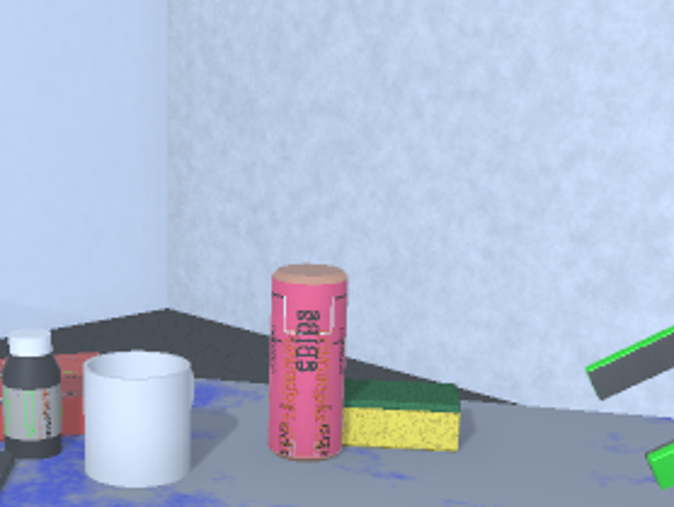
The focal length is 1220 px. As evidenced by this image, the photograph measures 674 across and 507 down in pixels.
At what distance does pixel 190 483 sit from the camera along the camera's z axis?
81.0 centimetres

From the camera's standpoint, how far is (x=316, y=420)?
0.854 metres

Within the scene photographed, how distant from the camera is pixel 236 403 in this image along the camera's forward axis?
39.08 inches

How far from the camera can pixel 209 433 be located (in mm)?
917

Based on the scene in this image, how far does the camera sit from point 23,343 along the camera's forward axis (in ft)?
2.727
